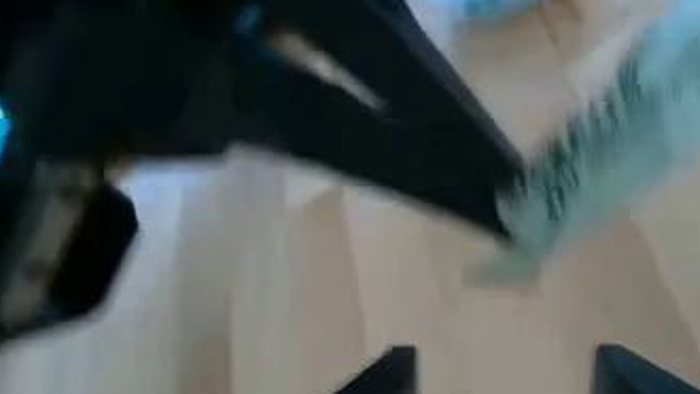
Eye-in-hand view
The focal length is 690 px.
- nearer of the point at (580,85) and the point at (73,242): the point at (73,242)
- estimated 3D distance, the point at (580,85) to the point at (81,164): 25.8 cm
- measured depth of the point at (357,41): 11.3 cm
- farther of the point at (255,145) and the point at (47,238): the point at (47,238)
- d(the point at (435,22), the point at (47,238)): 31.8 cm
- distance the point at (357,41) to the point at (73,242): 9.8 cm
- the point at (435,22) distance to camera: 42.6 cm
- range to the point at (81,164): 12.7 cm
